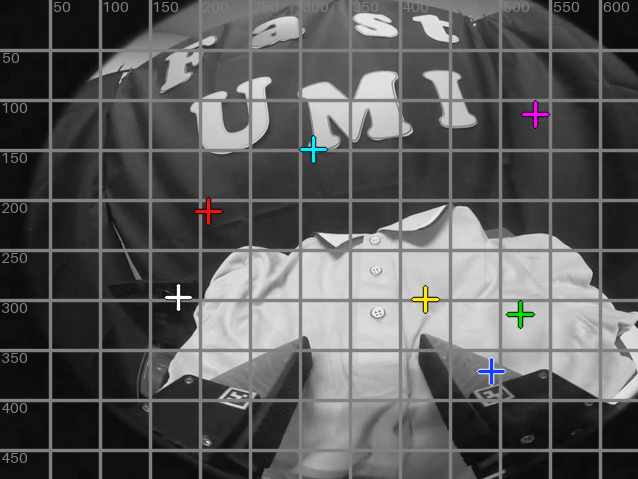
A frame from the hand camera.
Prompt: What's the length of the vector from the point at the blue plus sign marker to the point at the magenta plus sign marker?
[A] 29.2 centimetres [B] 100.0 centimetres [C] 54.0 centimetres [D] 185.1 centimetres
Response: B

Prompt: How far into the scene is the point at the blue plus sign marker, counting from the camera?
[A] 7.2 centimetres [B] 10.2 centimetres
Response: A

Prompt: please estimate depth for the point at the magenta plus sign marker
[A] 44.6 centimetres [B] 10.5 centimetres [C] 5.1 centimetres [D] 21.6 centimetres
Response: A

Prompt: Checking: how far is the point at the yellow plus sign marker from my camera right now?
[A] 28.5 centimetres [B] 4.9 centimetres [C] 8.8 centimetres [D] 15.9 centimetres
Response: D

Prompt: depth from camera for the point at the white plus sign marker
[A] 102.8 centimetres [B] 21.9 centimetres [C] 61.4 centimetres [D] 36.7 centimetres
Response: D

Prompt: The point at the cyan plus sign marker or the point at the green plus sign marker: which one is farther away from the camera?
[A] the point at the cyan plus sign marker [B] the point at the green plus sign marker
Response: A

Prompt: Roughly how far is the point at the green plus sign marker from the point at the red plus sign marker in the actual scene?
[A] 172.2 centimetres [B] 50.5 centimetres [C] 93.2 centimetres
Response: C

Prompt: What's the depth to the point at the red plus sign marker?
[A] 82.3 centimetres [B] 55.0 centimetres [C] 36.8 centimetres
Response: A

